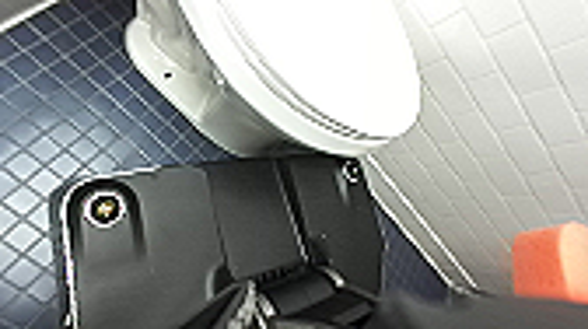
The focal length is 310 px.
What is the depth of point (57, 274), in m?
0.53
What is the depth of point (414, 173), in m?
1.02
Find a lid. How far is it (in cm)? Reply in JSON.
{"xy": [330, 47], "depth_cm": 56.0}
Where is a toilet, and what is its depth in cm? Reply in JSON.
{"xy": [285, 75], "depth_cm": 48.4}
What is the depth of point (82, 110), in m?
0.73
